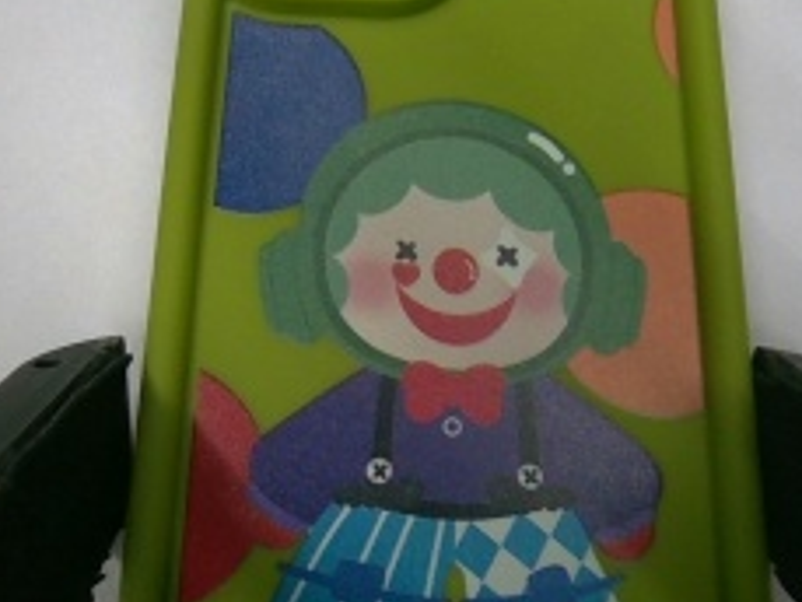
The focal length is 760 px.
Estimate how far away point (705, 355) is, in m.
0.091
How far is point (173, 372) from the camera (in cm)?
8.5
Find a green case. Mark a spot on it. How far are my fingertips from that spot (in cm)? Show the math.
Where the fingertips would meet: pixel (416, 384), depth ≈ 11.2 cm
Green case: pixel (446, 544), depth ≈ 8.8 cm
Forward = object depth - fingertip depth = 8.8 - 11.2 = -2.4 cm
Right of the fingertips ≈ 0.2 cm
Down from the fingertips ≈ 1.7 cm
Distance = sqrt(forward^2 + right^2 + down^2) = sqrt((-2.4)^2 + 0.2^2 + 1.7^2) = 2.9 cm
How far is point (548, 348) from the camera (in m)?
0.094
